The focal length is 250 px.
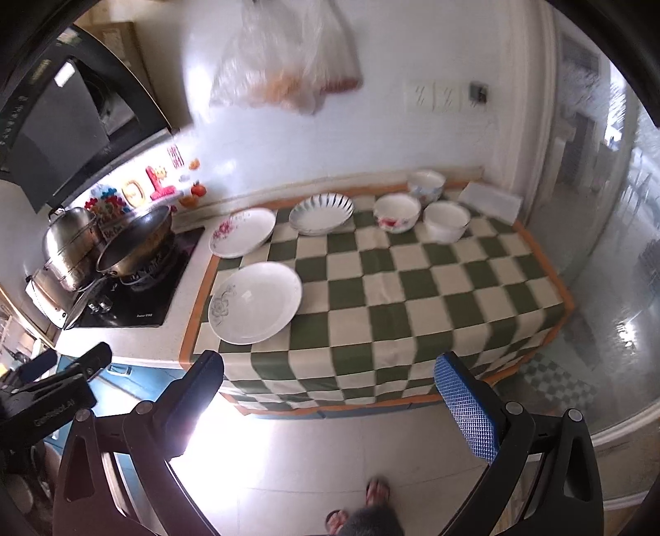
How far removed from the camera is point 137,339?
20.06 inches

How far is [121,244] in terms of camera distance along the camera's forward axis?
0.64 metres

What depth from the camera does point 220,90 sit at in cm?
42.9

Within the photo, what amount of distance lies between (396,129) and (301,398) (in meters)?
0.77

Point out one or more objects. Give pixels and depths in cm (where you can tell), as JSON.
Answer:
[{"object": "grey flower", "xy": [256, 301], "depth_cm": 53.0}, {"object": "black stove", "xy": [136, 297], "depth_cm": 60.9}, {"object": "steel pot", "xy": [70, 248]}, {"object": "striped dish", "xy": [321, 213], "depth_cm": 71.1}, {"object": "wok", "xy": [136, 241]}]

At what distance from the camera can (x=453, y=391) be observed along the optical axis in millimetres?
90

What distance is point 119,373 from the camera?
21.42 inches

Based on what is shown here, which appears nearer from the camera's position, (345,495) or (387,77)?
(387,77)

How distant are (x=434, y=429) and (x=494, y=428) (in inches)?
44.18

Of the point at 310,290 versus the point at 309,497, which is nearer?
the point at 310,290

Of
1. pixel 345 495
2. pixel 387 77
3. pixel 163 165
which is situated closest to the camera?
pixel 387 77

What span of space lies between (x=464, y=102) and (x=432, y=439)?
126.7 cm

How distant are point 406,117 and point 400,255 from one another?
0.42 meters

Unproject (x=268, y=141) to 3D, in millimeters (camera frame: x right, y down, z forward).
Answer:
(-177, -406, 657)

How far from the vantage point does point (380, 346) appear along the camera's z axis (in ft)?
1.37

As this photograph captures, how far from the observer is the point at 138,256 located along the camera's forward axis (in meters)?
0.53

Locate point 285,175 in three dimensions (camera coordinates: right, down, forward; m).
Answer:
(-0.136, -0.329, 0.747)

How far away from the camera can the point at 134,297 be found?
1.996ft
